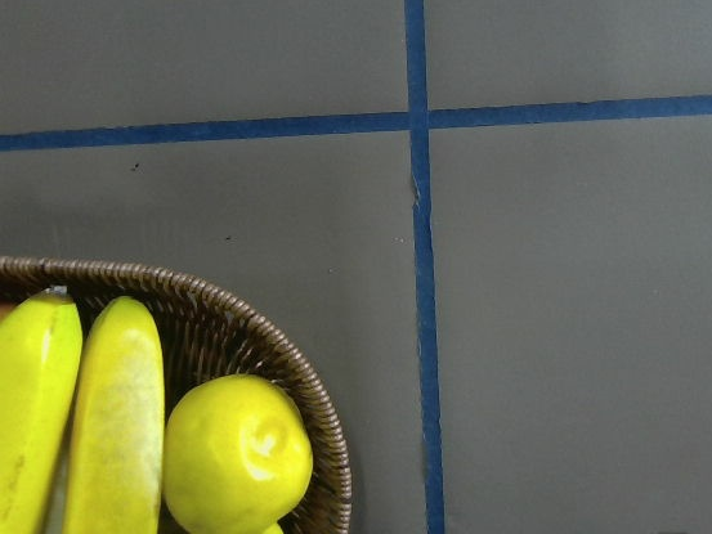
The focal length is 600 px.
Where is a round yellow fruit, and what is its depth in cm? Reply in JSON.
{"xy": [237, 451], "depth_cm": 27.0}
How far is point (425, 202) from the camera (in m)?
0.329
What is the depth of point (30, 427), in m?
0.245
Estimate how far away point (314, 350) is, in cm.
33.9
